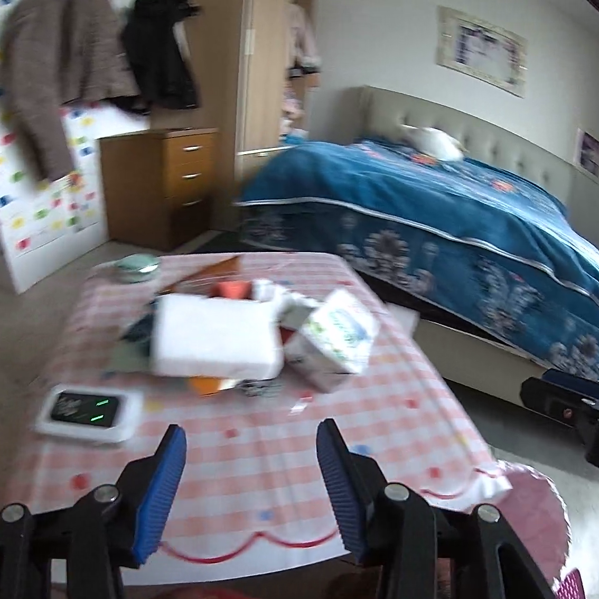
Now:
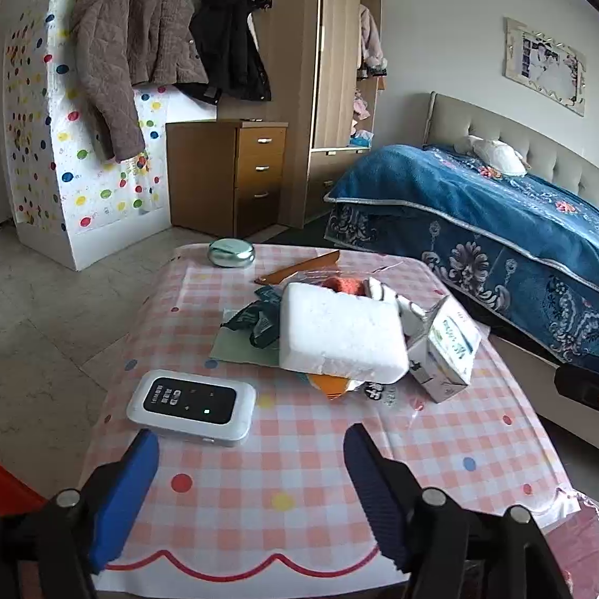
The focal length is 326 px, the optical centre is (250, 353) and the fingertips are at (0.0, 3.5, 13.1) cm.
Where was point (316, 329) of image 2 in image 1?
[185, 336]
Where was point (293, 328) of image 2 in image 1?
[162, 337]
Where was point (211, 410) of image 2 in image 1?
[102, 416]
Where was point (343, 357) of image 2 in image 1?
[212, 359]
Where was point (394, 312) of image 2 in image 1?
[270, 311]
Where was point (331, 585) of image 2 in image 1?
[210, 571]
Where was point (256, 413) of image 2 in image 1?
[144, 416]
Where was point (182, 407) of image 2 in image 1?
[79, 415]
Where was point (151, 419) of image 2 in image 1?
[53, 428]
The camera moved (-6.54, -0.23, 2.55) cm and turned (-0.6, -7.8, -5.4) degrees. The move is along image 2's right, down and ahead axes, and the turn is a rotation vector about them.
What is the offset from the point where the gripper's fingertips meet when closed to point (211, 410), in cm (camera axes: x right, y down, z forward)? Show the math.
In image 1: (102, 416)
Lens distortion: too large to triangulate
Depth by eye ~ 24.1 cm
Right of the camera = (x - centre x) * depth / focal length = (211 - 250) * 24.1 / 326 = -2.9 cm
Down from the camera = (y - centre y) * depth / focal length = (410 - 353) * 24.1 / 326 = 4.2 cm
From the fingertips = (right, down, depth) - fingertips = (-2.9, 4.2, 24.1) - (0.0, 3.5, 13.1) = (-2.9, 0.7, 11.0) cm
Between the fingers? no
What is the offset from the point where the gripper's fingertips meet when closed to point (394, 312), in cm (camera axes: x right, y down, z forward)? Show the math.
In image 1: (270, 311)
Lens distortion: too large to triangulate
Depth by eye ~ 26.3 cm
Right of the camera ~ 12.6 cm
Down from the camera ~ -3.6 cm
From the fingertips = (right, down, depth) - fingertips = (12.6, -3.6, 26.3) - (0.0, 3.5, 13.1) = (12.6, -7.1, 13.2) cm
Between the fingers? no
